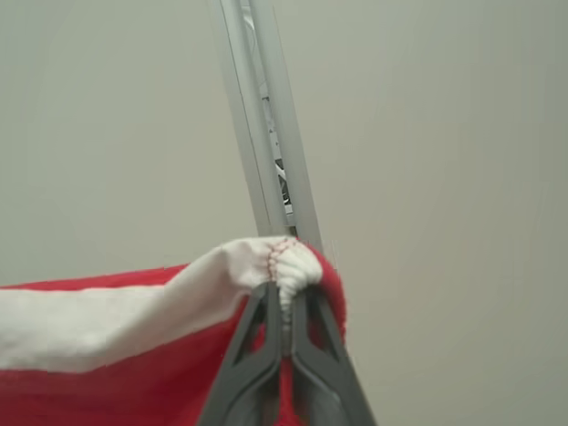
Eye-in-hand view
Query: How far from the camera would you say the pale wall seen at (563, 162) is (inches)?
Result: 16.6
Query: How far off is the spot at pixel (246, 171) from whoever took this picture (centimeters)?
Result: 53.6
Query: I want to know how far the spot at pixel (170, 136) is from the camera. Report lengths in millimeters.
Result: 571
